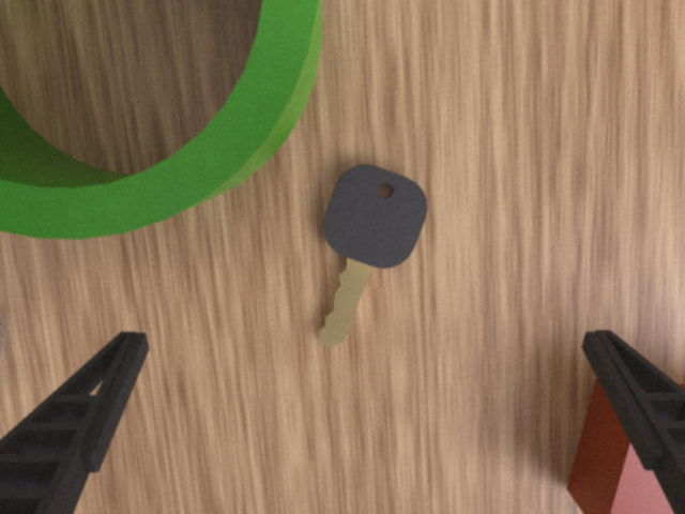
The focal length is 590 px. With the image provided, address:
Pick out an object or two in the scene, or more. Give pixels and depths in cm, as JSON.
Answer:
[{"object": "block", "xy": [611, 467], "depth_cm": 15.4}, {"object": "key", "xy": [368, 236], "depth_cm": 15.7}]

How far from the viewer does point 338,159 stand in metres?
0.157

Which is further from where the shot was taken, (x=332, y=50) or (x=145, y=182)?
(x=332, y=50)

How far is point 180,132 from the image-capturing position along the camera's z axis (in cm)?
15.5

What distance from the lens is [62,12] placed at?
149mm

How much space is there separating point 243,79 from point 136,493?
0.128m

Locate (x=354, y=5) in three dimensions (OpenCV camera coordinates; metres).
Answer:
(0.003, -0.063, 0.150)

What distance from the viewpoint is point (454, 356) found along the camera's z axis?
0.550 feet

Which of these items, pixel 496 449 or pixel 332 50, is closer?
pixel 332 50

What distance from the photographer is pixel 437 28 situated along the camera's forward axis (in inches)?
5.95

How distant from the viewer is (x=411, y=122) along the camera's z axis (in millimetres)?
155

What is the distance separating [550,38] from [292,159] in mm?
73

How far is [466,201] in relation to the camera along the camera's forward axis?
0.524ft

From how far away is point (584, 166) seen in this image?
159mm

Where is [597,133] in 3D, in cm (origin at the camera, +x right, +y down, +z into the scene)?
(6.8, -3.3, 15.7)

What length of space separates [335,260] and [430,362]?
0.040 meters

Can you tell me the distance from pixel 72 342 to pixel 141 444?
3.6 cm

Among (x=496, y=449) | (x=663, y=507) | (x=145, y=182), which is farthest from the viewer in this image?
(x=496, y=449)
